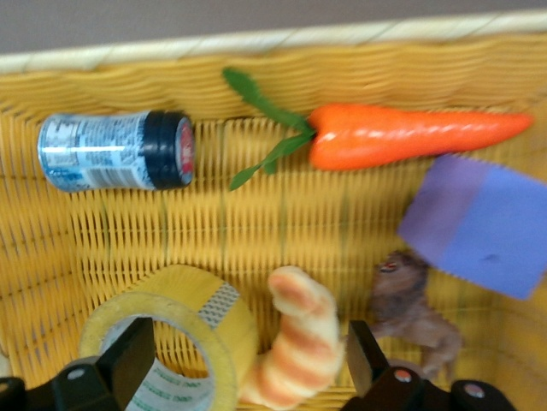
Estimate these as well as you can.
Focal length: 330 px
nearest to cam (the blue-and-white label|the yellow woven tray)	the blue-and-white label
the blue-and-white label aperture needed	5.8 cm
